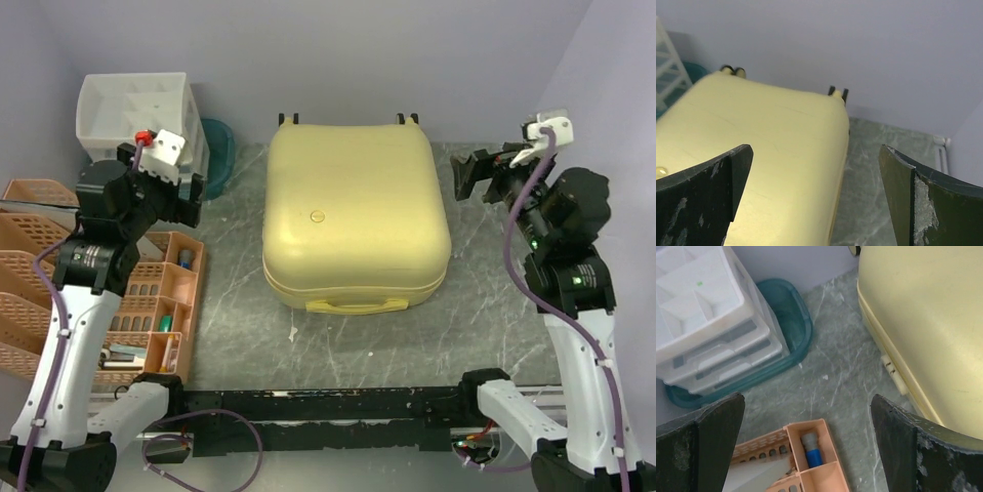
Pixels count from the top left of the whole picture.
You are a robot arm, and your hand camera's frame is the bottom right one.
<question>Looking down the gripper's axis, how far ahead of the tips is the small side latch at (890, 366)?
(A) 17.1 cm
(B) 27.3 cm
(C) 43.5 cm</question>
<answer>A</answer>
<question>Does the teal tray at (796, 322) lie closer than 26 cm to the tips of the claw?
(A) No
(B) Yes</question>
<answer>A</answer>
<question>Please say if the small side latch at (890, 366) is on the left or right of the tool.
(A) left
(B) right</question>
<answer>B</answer>
